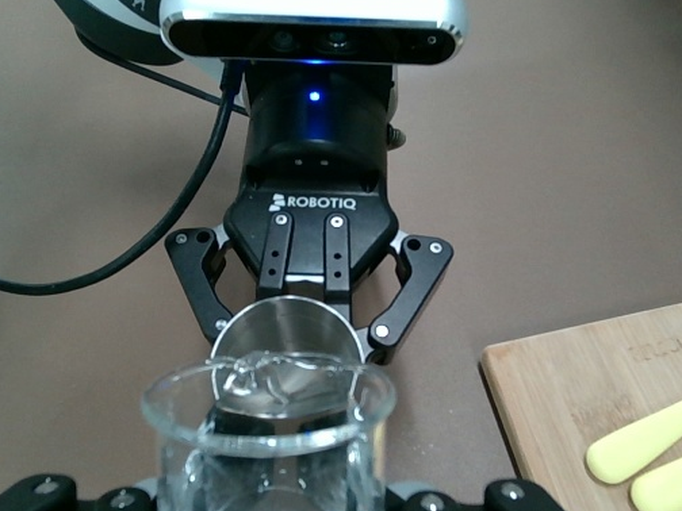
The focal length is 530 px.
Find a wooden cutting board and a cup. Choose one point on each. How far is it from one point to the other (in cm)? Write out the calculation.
Wooden cutting board: at (566, 387), depth: about 30.8 cm
Cup: at (272, 488), depth: about 11.7 cm
Gap in the image plane: about 15.5 cm
Depth gap = 30.8 - 11.7 = 19.1 cm
Distance = sqrt(gap in the image plane^2 + depth gap^2) = sqrt(15.5^2 + 19.1^2) = 24.6 cm
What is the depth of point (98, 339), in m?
0.381
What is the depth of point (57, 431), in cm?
34.6
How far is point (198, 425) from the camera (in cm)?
13.5
